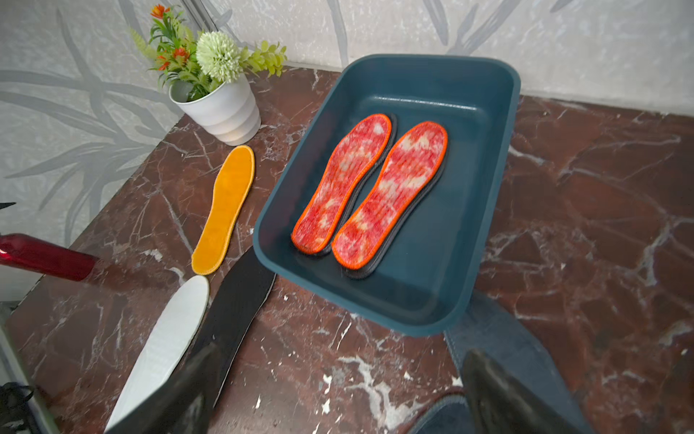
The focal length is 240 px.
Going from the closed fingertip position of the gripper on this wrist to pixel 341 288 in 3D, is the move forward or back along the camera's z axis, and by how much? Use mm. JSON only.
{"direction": "forward", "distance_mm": 218}

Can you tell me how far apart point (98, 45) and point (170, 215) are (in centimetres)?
37.1

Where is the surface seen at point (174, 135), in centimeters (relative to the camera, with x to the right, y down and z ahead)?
(-38.1, -18.0, 56.5)

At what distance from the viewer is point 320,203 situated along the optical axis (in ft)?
1.184

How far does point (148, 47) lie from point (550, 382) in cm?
58.1

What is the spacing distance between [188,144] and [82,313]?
1.120 ft

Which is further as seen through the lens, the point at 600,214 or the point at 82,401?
the point at 82,401

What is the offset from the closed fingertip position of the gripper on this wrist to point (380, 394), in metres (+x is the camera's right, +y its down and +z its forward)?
(0.044, 0.124, 0.166)

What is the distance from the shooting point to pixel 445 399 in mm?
242

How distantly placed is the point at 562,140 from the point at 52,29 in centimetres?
86.0

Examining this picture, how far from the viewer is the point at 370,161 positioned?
14.26 inches

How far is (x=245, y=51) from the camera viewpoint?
376 mm

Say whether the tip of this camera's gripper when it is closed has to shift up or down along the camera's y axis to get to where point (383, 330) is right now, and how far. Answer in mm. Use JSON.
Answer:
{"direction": "down", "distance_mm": 71}

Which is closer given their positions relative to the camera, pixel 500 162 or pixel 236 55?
pixel 500 162

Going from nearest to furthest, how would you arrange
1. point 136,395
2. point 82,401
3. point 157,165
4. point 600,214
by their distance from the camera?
point 600,214 → point 136,395 → point 82,401 → point 157,165

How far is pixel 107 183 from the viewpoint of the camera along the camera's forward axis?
0.575m

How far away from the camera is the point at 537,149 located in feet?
1.093

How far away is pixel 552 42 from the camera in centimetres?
34.0

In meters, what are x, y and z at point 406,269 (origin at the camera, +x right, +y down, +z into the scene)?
(0.085, 0.060, 0.305)

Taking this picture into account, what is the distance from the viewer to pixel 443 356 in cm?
26.1

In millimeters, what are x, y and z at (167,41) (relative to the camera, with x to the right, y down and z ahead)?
(-269, -260, 383)

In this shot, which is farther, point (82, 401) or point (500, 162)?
point (82, 401)

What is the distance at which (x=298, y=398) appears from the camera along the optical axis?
0.277m

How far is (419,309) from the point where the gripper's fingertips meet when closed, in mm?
211

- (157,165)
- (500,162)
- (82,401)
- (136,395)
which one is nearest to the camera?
(500,162)

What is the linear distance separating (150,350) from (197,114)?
0.343m

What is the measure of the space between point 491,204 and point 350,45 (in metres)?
0.424
